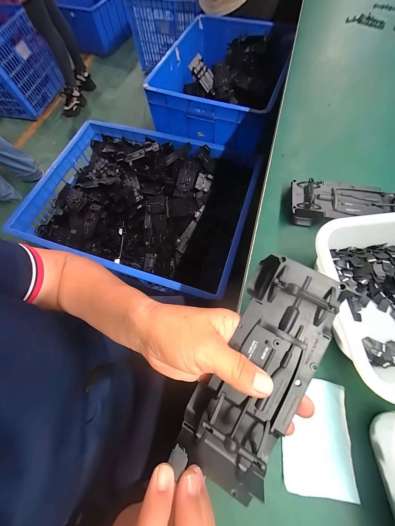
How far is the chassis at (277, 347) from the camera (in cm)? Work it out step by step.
Edges: (304, 265), (214, 481)
Real size ≈ 19.8 cm
Size in pixels = √((304 - 214)² + (481 - 265)²) = 234 px
Focal length ≈ 190 px
Distance from the camera = focal length × real size / size in pixels = 190 × 19.8 / 234 = 16.1 cm
